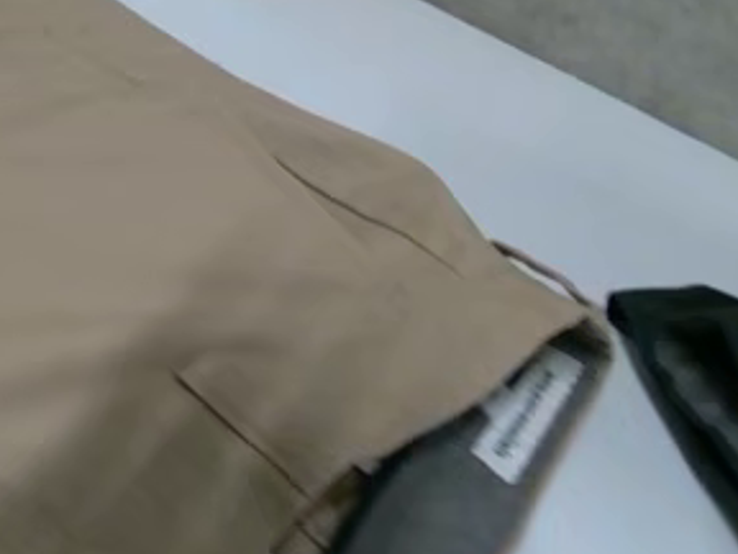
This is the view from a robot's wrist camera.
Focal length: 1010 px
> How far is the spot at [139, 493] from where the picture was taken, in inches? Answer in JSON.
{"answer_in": 10.6}
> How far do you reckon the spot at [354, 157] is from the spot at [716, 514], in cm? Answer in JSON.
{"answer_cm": 19.1}
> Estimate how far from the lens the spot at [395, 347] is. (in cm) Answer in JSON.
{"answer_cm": 34.6}
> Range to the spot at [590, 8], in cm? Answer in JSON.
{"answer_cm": 72.2}
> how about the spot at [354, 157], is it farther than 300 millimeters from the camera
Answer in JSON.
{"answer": true}
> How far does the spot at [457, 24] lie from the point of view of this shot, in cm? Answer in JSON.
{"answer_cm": 72.4}
